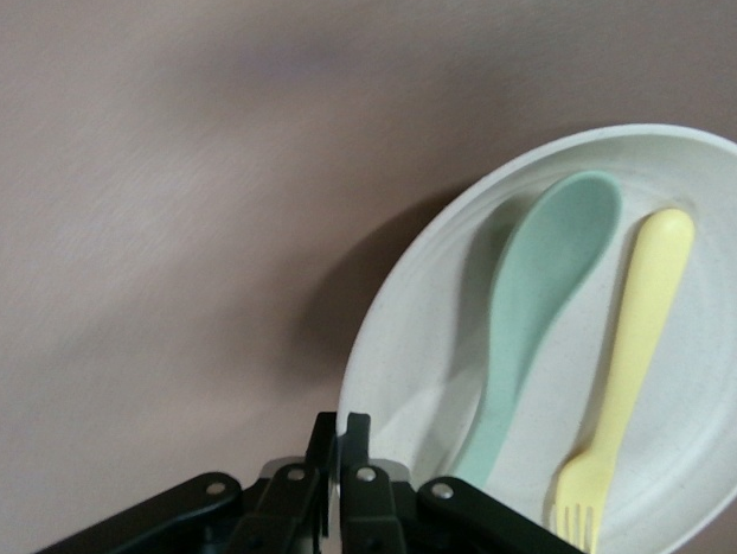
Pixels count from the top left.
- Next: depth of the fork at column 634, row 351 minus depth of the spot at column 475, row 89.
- 29 millimeters.
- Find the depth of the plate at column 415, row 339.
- 164 millimeters.
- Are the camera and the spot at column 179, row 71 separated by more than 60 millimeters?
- Yes.
